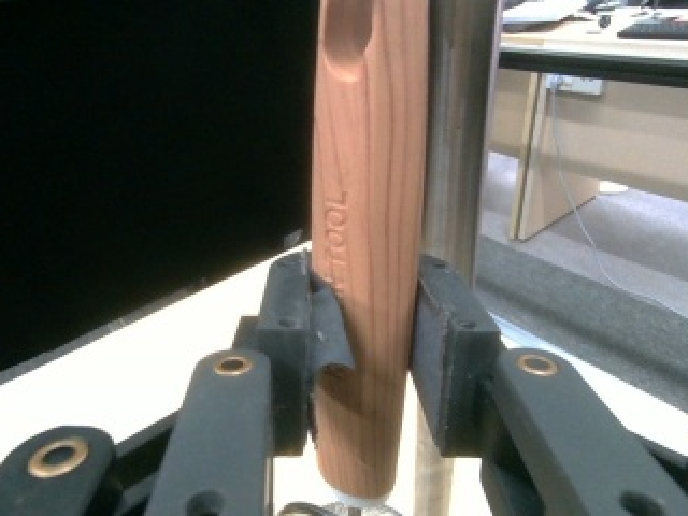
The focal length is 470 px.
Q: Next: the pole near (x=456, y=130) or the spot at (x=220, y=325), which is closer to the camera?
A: the pole near (x=456, y=130)
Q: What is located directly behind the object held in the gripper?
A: A vertical metal pole
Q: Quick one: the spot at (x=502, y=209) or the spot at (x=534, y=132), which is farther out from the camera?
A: Looks like the spot at (x=502, y=209).
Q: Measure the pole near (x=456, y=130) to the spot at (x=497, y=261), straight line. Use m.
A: roughly 1.77 m
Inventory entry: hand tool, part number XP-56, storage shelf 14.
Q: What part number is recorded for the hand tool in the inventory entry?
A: The recorded part number is XP-56.
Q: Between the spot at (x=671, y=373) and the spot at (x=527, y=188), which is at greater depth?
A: Looks like the spot at (x=527, y=188).
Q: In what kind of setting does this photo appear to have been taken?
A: An indoor office or laboratory workspace
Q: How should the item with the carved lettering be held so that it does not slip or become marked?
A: It should be gripped firmly and evenly on both sides, without excessive pressure that could dent the wood.
